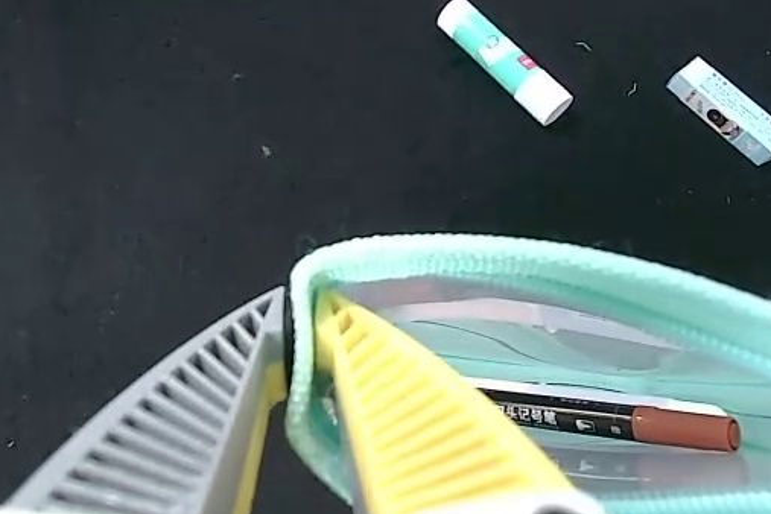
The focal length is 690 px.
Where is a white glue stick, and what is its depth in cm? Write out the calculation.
Position in the image: (504, 60)
Endpoints: (443, 7), (561, 113)
Apparent span = sqrt((561 - 443)^2 + (113 - 7)^2) = 159 px
True span ≈ 6.9 cm
Distance from the camera = focal length * true span / apparent span = 690 * 6.9 / 159 = 29.9 cm
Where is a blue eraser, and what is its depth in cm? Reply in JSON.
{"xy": [727, 108], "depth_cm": 29.0}
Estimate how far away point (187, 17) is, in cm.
30.9
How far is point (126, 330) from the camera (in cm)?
28.0
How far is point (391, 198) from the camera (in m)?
0.29
